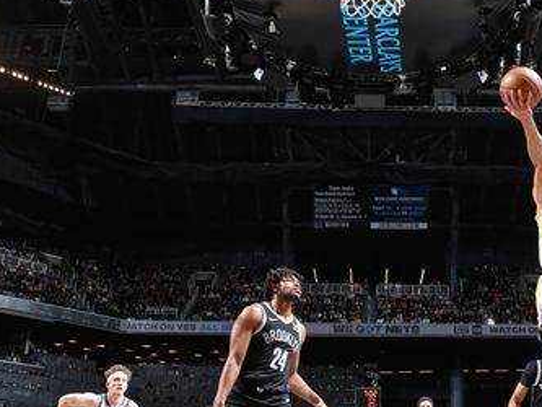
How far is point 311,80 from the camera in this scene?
520 inches

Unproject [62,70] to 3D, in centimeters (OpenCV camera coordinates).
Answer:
(-655, -424, 2753)

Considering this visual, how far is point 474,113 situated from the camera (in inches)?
1033

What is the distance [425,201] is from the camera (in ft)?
108

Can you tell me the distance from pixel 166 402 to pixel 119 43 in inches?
626

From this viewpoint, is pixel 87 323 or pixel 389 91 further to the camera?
pixel 87 323

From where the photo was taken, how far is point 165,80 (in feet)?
93.3

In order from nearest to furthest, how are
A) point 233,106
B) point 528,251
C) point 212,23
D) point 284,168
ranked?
point 212,23
point 233,106
point 284,168
point 528,251

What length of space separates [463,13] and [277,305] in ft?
24.9

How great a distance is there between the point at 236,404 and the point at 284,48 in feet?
26.1

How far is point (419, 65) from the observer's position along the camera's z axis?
12.9 meters

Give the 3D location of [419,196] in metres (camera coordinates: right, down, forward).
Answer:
(6.01, -0.30, 33.00)

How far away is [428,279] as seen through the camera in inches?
1510

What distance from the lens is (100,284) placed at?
1509 inches

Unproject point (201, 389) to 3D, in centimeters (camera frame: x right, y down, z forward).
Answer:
(-286, 787, 3566)

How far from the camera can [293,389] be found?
631 centimetres

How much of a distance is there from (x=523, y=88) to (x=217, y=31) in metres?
7.55

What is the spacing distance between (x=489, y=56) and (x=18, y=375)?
26490mm

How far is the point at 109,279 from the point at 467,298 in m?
16.2

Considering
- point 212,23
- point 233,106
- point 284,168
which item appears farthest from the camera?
point 284,168

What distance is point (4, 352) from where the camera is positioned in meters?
34.7

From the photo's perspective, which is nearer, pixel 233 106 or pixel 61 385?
pixel 233 106

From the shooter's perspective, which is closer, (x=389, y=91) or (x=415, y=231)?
(x=389, y=91)
